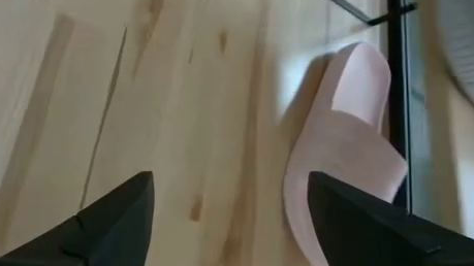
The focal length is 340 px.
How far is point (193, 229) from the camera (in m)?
0.24
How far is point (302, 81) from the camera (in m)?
0.35
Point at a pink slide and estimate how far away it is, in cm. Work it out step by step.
Pixel: (344, 148)
Opposite edges: (298, 138), (401, 180)
Size in pixels = √((401 - 298)² + (180 - 138)²) = 111 px
Physical size ≈ 10.0 cm
Distance from the camera = focal length · physical size / size in pixels = 340 · 10.0 / 111 = 30.6 cm
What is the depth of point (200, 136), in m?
0.26
